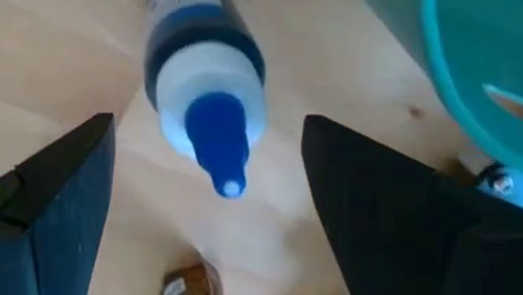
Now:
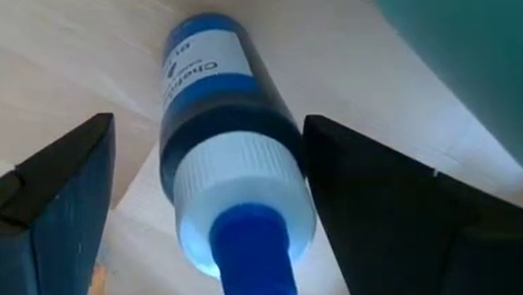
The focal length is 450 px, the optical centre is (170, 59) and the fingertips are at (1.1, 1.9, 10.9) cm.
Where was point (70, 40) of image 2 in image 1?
out of view
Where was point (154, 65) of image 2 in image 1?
[138, 10]
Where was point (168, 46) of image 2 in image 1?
out of view
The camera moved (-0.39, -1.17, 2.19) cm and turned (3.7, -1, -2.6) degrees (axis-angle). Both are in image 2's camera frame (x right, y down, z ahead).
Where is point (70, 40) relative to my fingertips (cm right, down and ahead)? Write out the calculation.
Match in image 1: out of view, so can't triangulate
Estimated depth ≈ 16.6 cm
Right of the camera = (x − centre x) × depth / focal length = (70 − 170) × 16.6 / 450 = -3.7 cm
Down from the camera = (y − centre y) × depth / focal length = (40 − 59) × 16.6 / 450 = -0.7 cm
From the fingertips = (right, down, depth) − fingertips = (-3.7, -0.7, 16.6) − (1.1, 1.9, 10.9) = (-4.8, -2.6, 5.7) cm
Is that point where the fingertips would close? no
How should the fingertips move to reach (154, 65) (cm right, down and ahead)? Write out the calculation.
Match in image 1: (138, 10)
Lens distortion: small
Corrected for the turn = (138, 10) rotated by (-3.7, 1, 2.6) degrees = (148, 38)
Disparity in y = 38 − 65 = -27 px
Pixels from centre = 38 − 59 = -21 px
Depth = (focal length × move down − pixels from centre × move ahead) / disparity = (450 × (-1.17) − (-21) × 2.19) / (-27) = (-526.5 − (-45.99)) / (-27) = -480.51 / (-27) = 17.8 cm
Right of the camera = (x − centre x) × depth / focal length = (154 − 170) × 17.8 / 450 = -0.6 cm
Down from the camera = (y − centre y) × depth / focal length = (65 − 59) × 17.8 / 450 = 0.2 cm
From the fingertips = (right, down, depth) − fingertips = (-0.6, 0.2, 17.8) − (1.1, 1.9, 10.9) = (-1.7, -1.7, 6.9) cm
Is that point where the fingertips would close? no
